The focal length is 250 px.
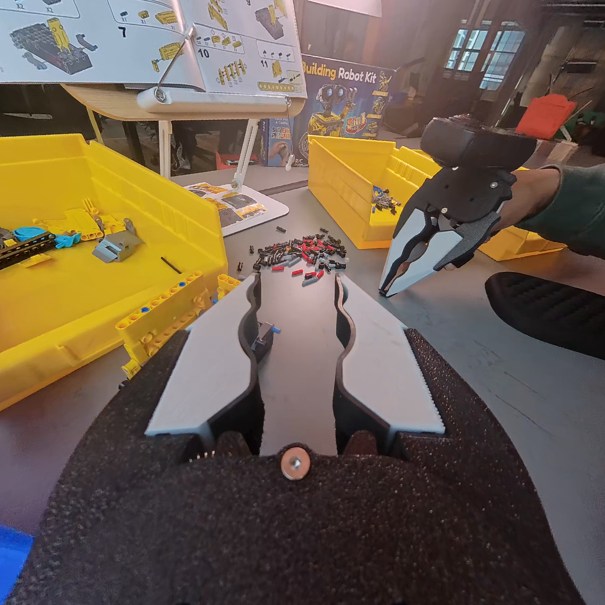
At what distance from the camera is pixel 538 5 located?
3941 mm

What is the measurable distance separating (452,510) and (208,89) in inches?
15.93

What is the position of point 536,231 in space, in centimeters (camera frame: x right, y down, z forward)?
(27.1, -8.2, 29.3)

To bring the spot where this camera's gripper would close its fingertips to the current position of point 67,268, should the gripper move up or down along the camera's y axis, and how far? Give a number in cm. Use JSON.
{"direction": "up", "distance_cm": 2.4}

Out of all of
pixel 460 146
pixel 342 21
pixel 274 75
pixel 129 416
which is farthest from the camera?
pixel 342 21

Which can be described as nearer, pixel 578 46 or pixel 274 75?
pixel 274 75

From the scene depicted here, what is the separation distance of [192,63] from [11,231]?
301 mm

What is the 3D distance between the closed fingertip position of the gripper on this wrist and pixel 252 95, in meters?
0.316

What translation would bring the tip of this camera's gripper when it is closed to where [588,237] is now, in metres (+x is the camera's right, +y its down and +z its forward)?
(0.308, -0.055, 0.120)

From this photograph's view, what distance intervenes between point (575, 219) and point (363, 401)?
1.162 feet

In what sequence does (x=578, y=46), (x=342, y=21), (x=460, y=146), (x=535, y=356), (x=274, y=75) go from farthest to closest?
(x=578, y=46), (x=342, y=21), (x=274, y=75), (x=535, y=356), (x=460, y=146)

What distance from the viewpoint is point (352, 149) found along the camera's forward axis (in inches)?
21.93

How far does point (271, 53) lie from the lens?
353 mm

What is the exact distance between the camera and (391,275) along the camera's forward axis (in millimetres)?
315

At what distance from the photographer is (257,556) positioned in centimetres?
4.1

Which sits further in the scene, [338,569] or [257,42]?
[257,42]

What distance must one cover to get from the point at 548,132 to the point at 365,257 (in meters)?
3.070

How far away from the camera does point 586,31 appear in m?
3.754

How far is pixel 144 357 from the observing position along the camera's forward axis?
17.9 cm

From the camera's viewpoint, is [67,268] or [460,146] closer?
[460,146]

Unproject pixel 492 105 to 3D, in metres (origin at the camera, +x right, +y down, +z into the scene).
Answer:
(3.205, -3.322, 4.278)

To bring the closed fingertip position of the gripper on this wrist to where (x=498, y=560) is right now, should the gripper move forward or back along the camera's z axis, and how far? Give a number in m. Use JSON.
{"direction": "back", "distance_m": 0.112}

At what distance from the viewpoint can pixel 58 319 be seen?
0.237m

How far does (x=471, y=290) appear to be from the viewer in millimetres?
361

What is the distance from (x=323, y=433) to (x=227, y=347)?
0.144 meters

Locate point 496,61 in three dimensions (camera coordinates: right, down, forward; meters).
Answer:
(2.830, -3.505, 3.698)

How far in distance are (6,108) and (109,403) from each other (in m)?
2.578
